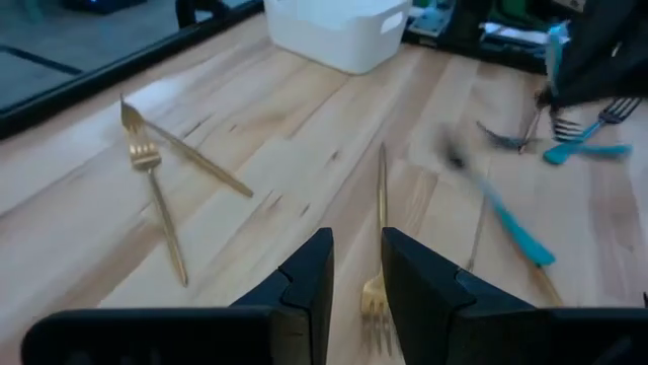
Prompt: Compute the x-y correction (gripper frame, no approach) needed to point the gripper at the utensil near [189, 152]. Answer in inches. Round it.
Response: Left by 6 inches, down by 1 inch

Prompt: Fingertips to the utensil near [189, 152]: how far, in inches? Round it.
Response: About 11 inches

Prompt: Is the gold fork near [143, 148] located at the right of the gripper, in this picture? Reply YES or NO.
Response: NO

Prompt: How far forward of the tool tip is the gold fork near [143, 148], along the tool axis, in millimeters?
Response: About 225 millimeters

